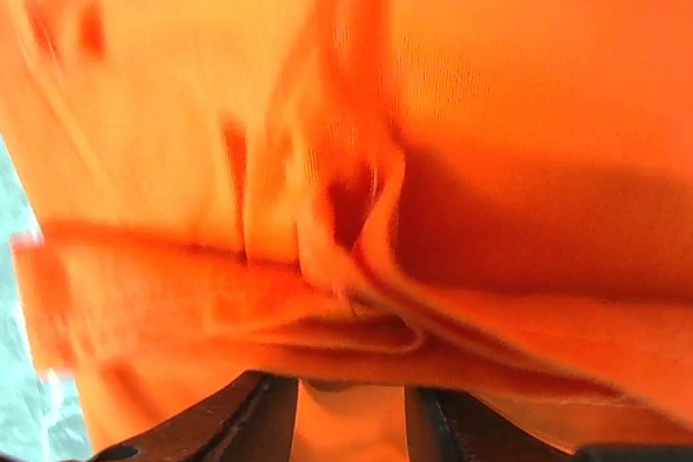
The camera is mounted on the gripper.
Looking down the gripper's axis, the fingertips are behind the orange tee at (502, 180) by 6 millimeters.
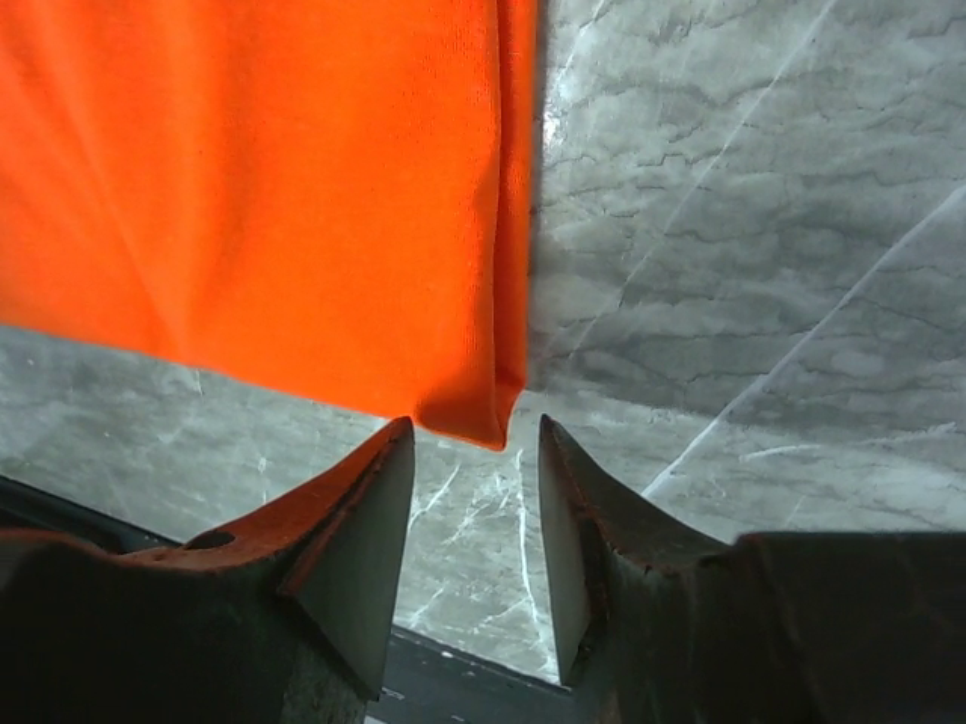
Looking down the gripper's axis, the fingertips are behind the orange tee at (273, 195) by 43 millimeters.
